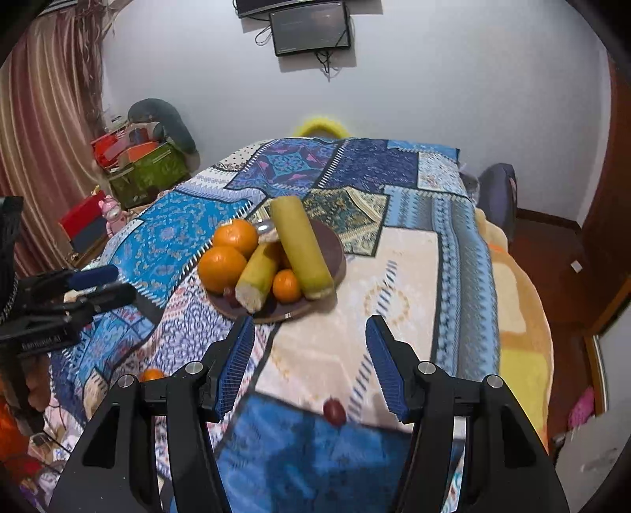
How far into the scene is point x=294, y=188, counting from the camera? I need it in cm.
50.9cm

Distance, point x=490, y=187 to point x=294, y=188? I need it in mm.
1167mm

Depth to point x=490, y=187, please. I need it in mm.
1018mm

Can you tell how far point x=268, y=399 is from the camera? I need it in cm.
20.6cm

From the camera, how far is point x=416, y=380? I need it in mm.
69mm

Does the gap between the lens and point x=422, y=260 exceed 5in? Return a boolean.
true

